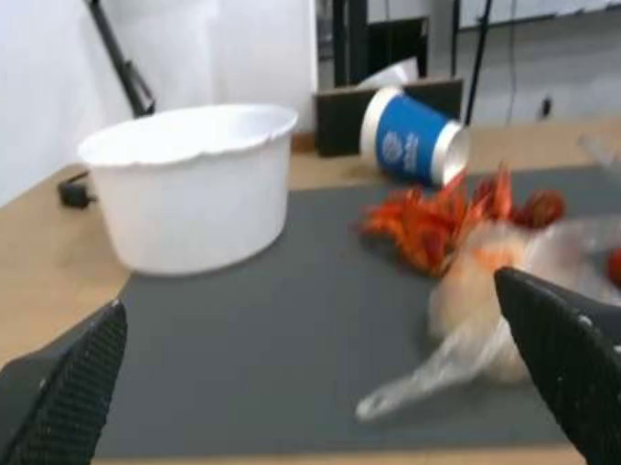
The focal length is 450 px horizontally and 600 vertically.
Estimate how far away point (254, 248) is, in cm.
43.8
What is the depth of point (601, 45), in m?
2.50
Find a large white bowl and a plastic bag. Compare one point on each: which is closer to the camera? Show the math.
Large white bowl: at (189, 181), depth ~ 37.9 cm
Plastic bag: at (470, 325), depth ~ 24.4 cm
Depths: 24.4 < 37.9
Closer to the camera: plastic bag
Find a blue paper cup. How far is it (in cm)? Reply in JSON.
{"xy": [409, 140], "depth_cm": 54.3}
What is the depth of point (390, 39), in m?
2.54
